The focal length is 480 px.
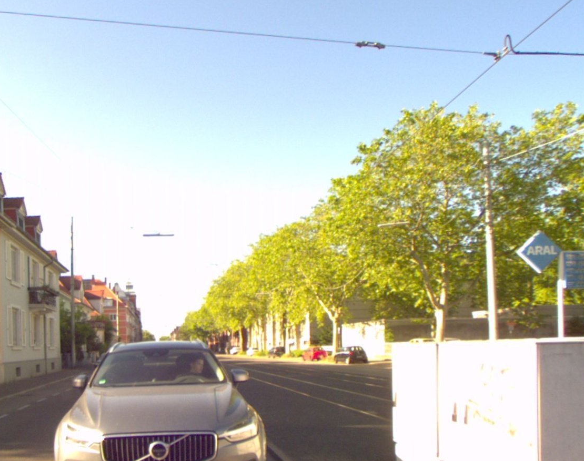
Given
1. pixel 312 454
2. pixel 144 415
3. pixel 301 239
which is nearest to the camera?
pixel 144 415

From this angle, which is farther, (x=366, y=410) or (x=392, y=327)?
(x=392, y=327)

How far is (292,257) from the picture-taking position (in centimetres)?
4442

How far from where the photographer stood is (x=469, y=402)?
4.22 m

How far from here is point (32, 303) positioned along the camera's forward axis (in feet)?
78.9

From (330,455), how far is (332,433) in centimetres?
161

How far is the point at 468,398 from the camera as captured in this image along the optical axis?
423cm

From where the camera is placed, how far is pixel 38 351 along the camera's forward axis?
80.1 ft

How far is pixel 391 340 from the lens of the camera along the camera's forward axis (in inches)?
1769

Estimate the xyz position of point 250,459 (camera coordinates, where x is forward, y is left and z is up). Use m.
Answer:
(3.80, 0.31, -1.88)

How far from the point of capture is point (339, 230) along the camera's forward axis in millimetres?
29797

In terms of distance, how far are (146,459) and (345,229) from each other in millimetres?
26599

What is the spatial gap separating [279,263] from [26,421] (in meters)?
42.9

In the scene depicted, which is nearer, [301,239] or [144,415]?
[144,415]

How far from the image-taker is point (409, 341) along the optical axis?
47159 millimetres

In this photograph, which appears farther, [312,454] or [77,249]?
[77,249]

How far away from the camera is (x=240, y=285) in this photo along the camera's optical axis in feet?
247

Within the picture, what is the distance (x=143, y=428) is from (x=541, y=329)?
2078 inches

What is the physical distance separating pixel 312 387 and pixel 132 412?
13.7 metres

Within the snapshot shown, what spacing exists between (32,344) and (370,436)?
21.9m

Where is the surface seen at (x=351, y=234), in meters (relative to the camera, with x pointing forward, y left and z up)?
(36.12, -3.63, -0.46)

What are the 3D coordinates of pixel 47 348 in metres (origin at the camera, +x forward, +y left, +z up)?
(26.49, 14.94, -6.75)

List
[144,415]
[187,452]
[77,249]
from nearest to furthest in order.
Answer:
[187,452] → [144,415] → [77,249]
